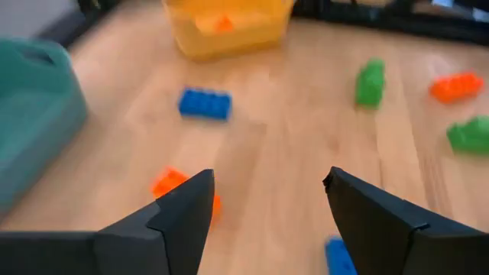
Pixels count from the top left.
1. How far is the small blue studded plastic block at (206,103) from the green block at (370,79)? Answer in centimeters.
They're about 21.8 centimeters apart.
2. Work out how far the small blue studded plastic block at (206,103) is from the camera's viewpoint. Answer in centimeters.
The depth is 31.4 centimeters.
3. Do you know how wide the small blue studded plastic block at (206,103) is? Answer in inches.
Close to 1.4 inches.
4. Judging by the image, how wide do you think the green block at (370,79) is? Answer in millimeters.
36 millimeters wide.
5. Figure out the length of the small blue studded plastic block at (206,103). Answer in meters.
I'd put the small blue studded plastic block at (206,103) at 0.064 meters.
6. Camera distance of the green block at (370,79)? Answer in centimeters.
Roughly 32.6 centimeters from the viewpoint.
